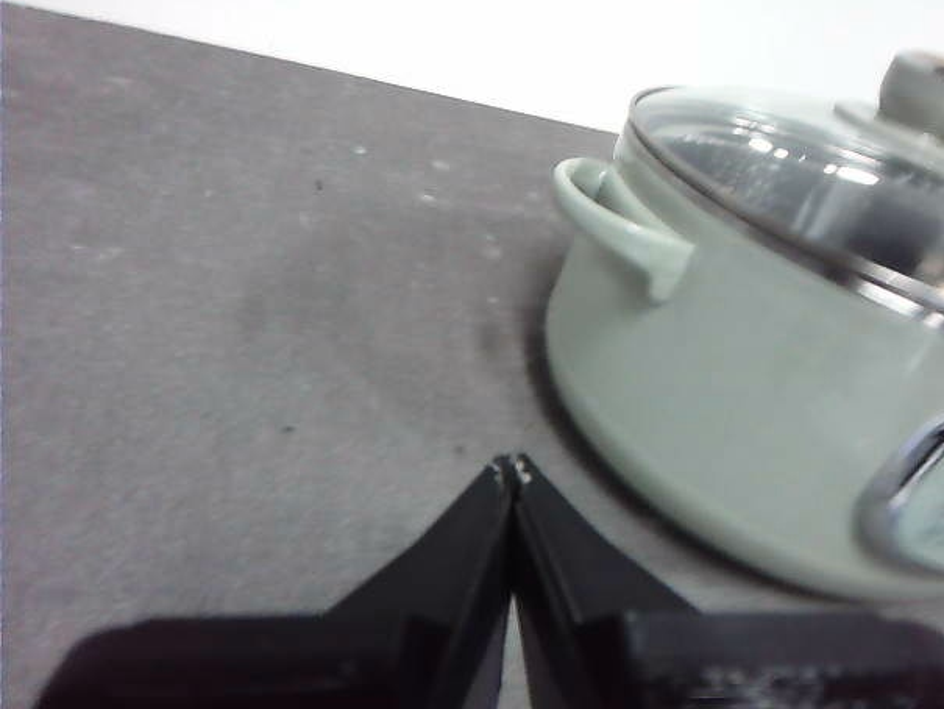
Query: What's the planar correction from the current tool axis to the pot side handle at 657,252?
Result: Right: 5.2 centimetres and up: 1.1 centimetres.
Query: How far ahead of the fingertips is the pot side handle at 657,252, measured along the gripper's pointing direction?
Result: 13.2 centimetres.
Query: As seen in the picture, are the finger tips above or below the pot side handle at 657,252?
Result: Below.
